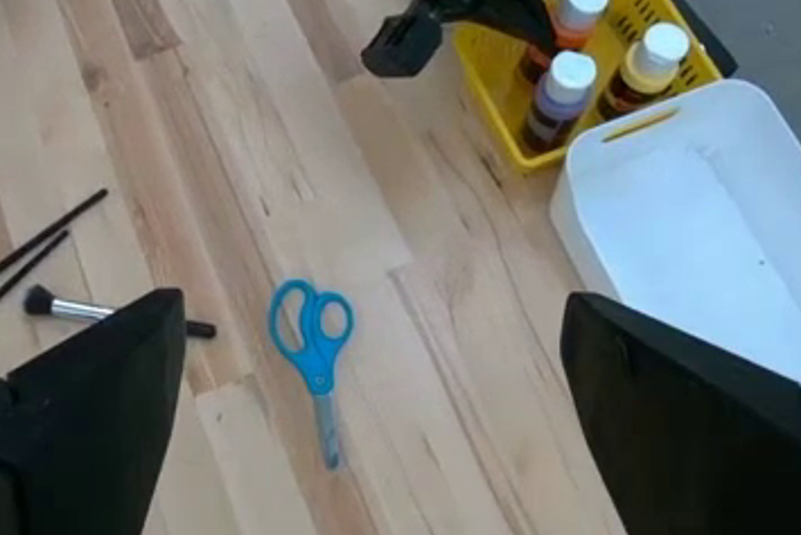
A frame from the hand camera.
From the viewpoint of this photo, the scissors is nineteen inches away.
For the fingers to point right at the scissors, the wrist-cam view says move down.
